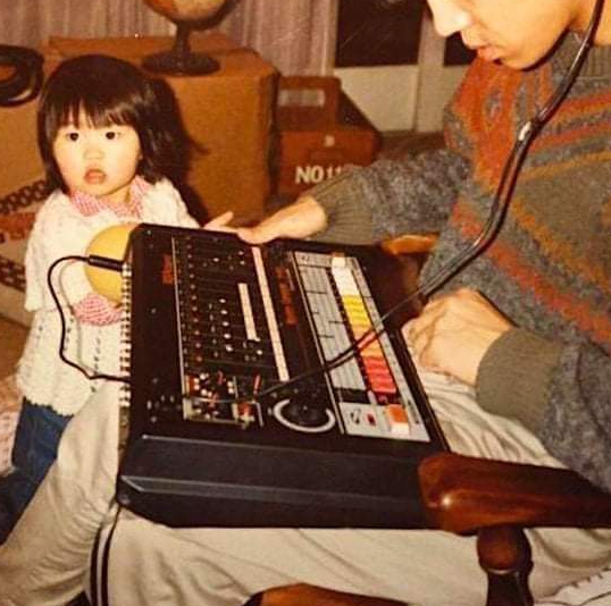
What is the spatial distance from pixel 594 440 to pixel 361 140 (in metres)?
2.08

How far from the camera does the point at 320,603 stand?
1.10 metres

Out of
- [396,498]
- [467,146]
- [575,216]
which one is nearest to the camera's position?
[396,498]

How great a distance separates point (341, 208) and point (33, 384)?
578 mm

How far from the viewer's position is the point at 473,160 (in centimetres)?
135

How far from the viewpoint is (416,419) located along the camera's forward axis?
1.01 meters

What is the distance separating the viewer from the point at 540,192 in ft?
3.83

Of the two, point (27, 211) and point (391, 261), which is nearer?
point (391, 261)

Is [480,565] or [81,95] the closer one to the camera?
[480,565]

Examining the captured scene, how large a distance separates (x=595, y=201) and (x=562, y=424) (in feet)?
0.85

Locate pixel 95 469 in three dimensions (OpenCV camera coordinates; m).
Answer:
(-0.23, 0.18, 1.14)

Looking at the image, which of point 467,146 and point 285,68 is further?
point 285,68

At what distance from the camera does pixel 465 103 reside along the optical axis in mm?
1385

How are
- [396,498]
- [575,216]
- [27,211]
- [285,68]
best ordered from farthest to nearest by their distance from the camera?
[285,68], [27,211], [575,216], [396,498]

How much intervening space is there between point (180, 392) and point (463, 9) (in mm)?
500

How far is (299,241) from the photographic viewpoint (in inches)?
53.2

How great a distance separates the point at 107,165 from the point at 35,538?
0.62 m

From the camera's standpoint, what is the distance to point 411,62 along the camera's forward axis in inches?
143

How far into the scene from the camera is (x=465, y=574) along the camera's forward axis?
1.05 metres

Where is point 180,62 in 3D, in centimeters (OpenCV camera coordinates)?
(-32, -62, 265)

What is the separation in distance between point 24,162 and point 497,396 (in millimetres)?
1827

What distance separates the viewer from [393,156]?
343cm

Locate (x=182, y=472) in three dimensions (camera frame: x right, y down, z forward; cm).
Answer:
(-11, 15, 92)
